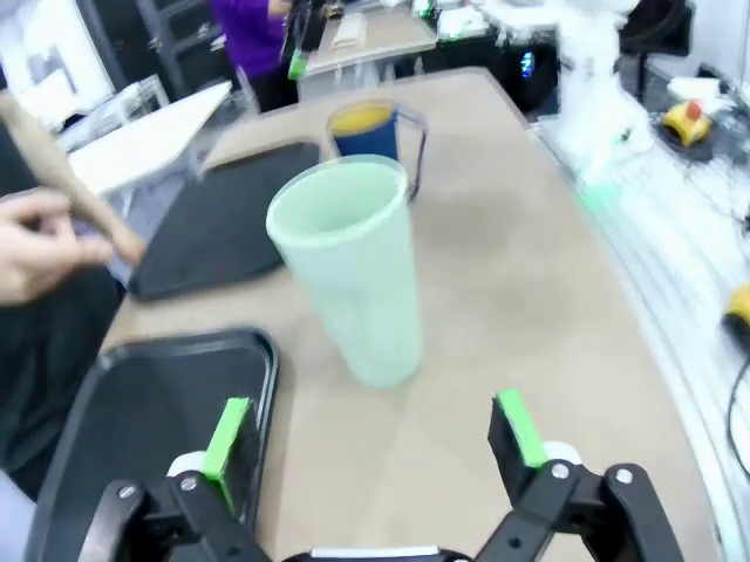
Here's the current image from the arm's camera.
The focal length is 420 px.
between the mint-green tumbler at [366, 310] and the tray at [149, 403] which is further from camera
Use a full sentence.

Of the mint-green tumbler at [366, 310] and the tray at [149, 403], the one sitting further away is the tray.

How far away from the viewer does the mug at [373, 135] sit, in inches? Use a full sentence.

The mug at [373, 135] appears at a camera distance of 16.7 in.

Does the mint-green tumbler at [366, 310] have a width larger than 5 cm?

yes

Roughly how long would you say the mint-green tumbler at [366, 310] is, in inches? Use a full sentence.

The true length of the mint-green tumbler at [366, 310], not its pixel size, is 6.5 in.

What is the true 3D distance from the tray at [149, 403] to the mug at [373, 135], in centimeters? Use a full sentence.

The Euclidean distance from the tray at [149, 403] to the mug at [373, 135] measures 35.8 cm.

